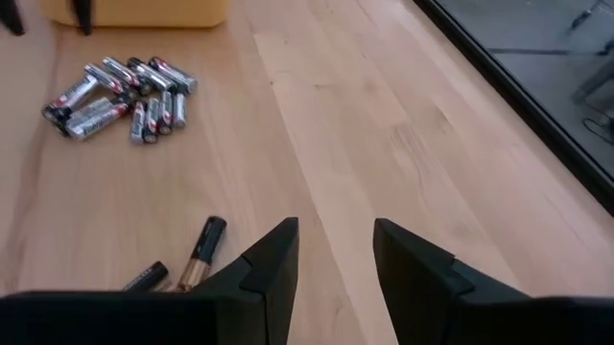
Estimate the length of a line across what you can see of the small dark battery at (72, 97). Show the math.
True size ≈ 5.1 cm
Endpoints: (50, 120), (93, 76)
Apparent size = √((93 - 50)² + (120 - 76)²) = 62 px
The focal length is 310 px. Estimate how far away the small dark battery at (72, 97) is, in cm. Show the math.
Distance = focal length · true size / apparent size = 310 · 5.1 / 62 = 25.5 cm
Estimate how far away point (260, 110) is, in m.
0.29
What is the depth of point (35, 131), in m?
0.23
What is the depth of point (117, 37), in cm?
31.4
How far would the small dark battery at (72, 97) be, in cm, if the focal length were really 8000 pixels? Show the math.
Distance = focal length · true size / apparent size = 8000 · 5.1 / 62 = 658.1 cm
